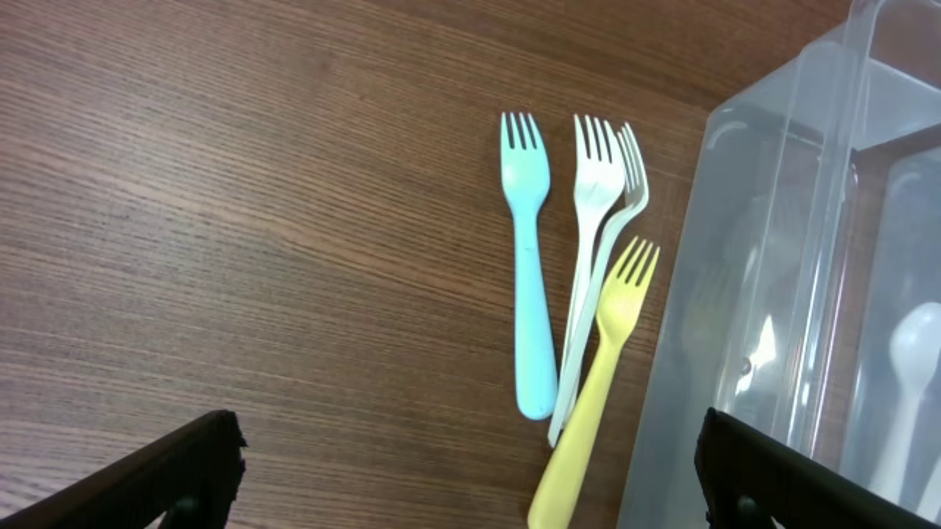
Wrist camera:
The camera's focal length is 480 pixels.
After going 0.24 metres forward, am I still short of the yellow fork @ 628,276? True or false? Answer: False
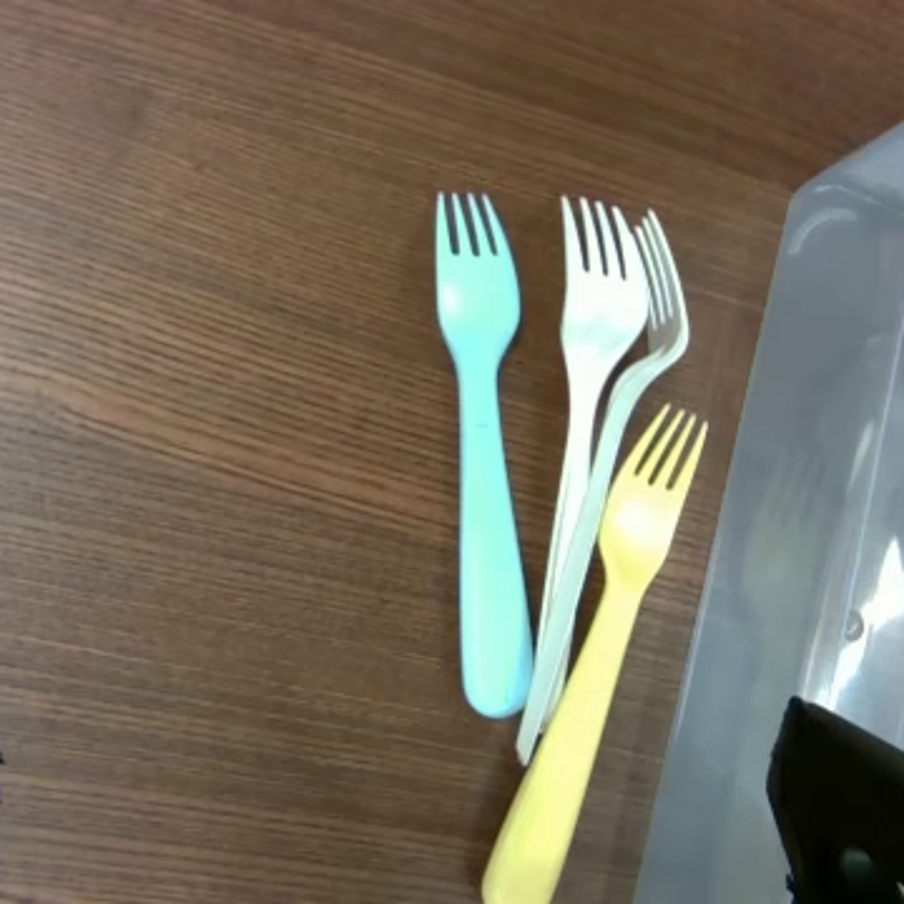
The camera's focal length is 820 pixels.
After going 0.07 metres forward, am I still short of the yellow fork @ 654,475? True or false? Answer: True
